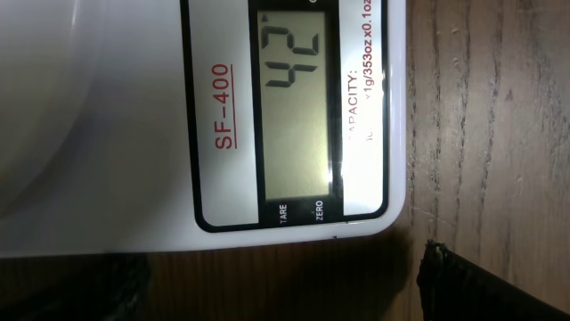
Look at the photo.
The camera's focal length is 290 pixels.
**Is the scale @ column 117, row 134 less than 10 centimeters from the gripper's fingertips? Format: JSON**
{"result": true}

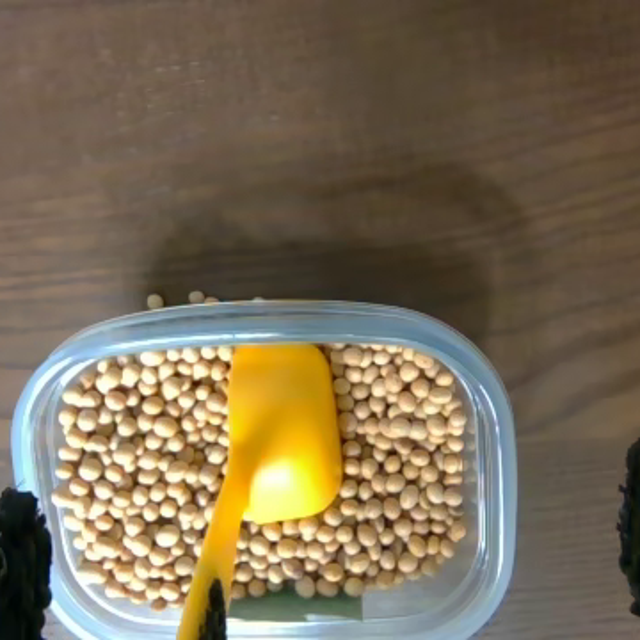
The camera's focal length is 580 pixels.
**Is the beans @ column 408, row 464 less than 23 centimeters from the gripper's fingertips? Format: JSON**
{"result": true}

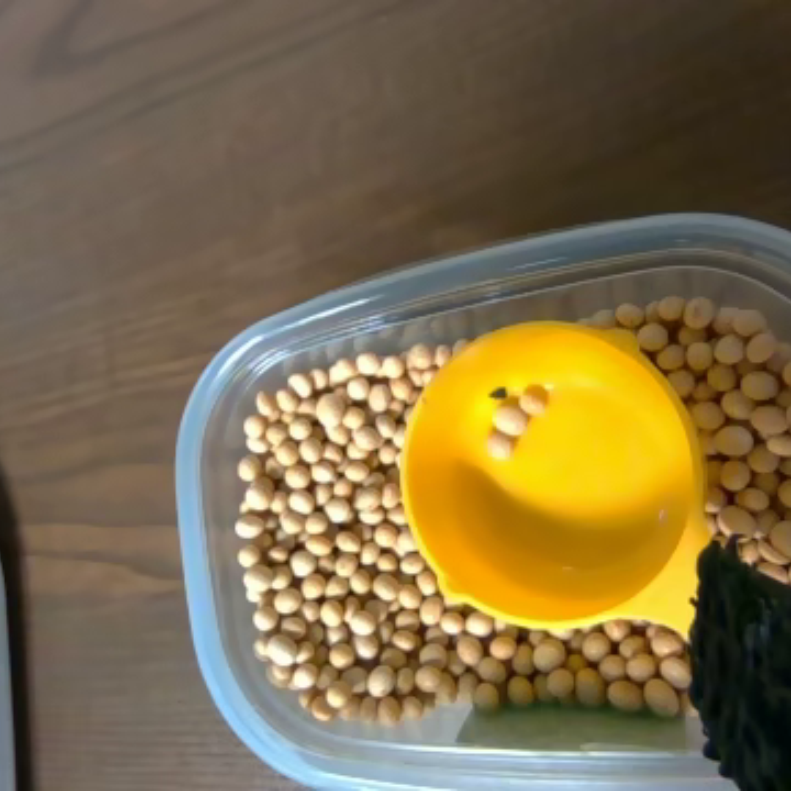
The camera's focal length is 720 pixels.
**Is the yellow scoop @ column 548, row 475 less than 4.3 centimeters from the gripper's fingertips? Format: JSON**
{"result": false}

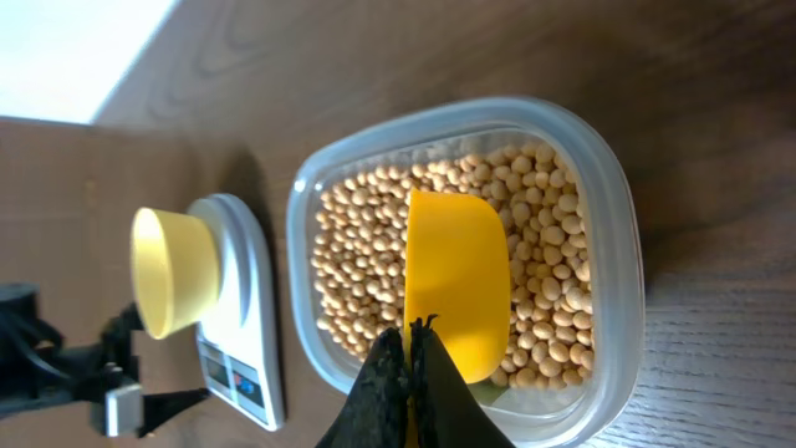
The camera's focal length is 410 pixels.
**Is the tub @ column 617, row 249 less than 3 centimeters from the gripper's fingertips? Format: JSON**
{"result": false}

